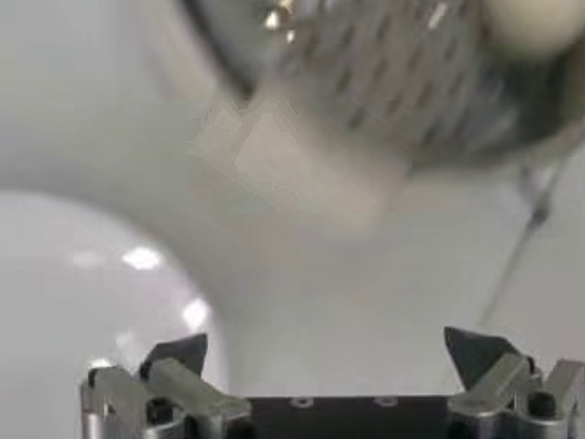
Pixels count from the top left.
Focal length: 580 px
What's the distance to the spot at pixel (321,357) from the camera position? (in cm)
roughly 51 centimeters
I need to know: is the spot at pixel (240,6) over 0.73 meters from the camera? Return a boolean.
false
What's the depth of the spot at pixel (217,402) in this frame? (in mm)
roughly 155 millimeters
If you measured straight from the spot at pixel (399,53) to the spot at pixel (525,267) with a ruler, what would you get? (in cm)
roughly 33 centimeters
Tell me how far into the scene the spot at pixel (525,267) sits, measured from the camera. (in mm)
roughly 580 millimeters
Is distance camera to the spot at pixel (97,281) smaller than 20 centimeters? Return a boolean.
false
